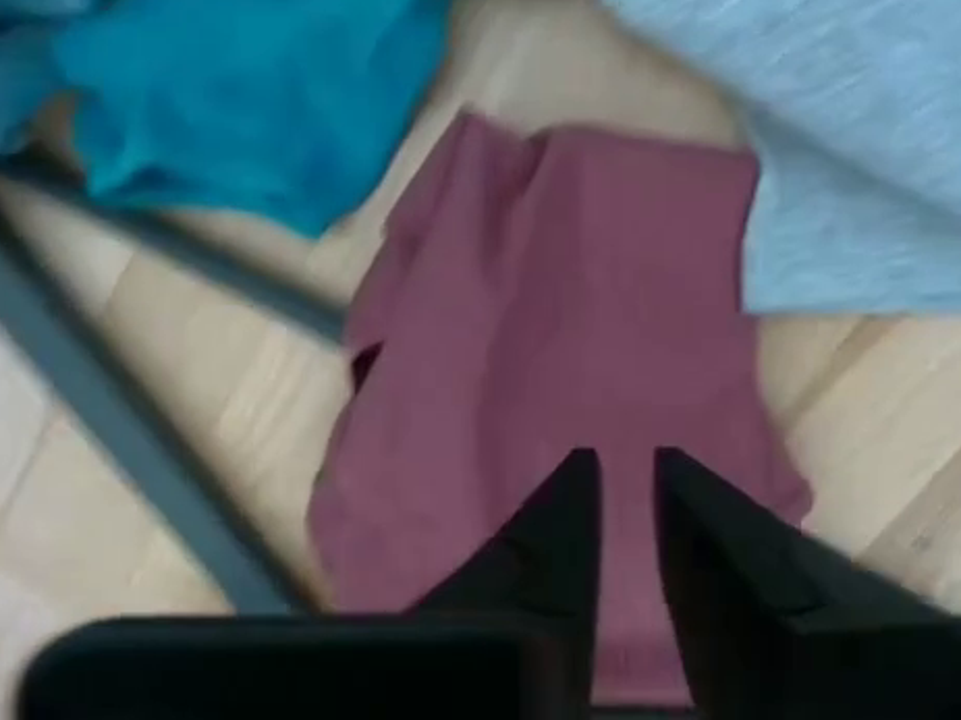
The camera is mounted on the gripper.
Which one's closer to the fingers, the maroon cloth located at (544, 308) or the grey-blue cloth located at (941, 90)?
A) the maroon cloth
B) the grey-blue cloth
A
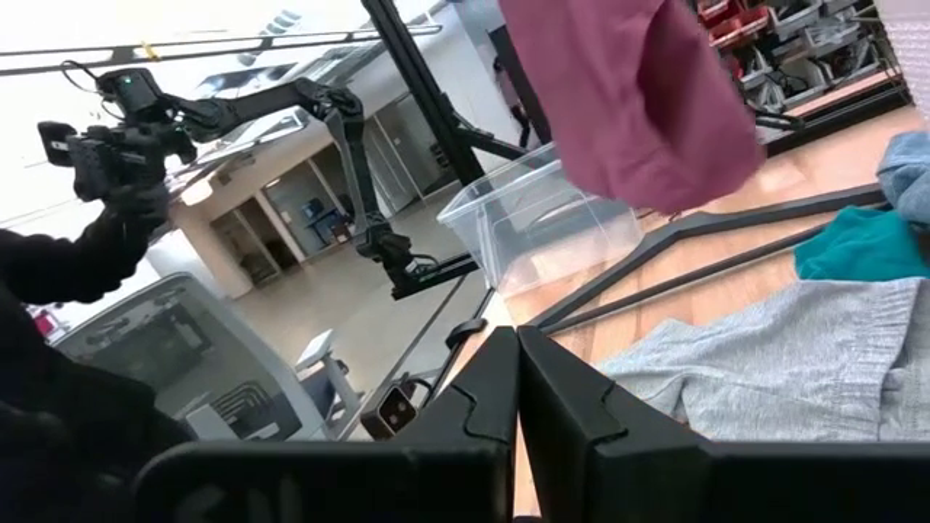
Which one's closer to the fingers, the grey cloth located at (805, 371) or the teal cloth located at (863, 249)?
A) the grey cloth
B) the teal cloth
A
